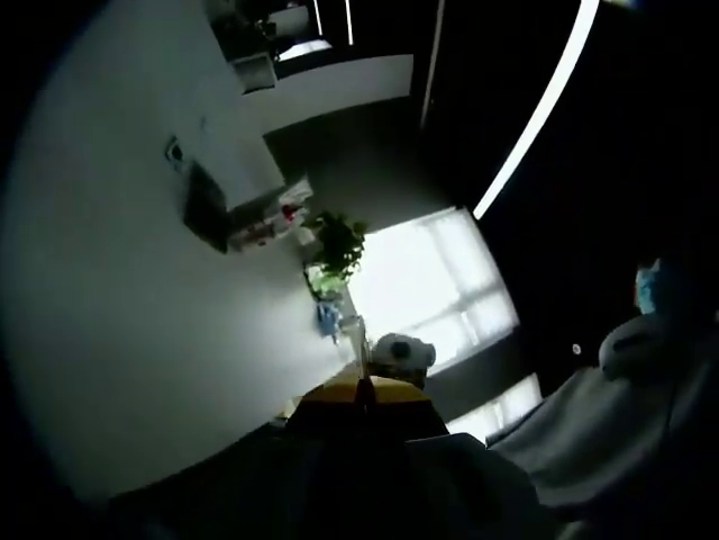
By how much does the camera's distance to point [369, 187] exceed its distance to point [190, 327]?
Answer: about 2.73 m
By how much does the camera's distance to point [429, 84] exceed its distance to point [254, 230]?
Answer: about 1.90 m
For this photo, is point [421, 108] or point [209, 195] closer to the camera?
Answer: point [209, 195]
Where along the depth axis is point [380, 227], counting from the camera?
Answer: about 2.80 m
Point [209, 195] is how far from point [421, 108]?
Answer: about 3.43 m
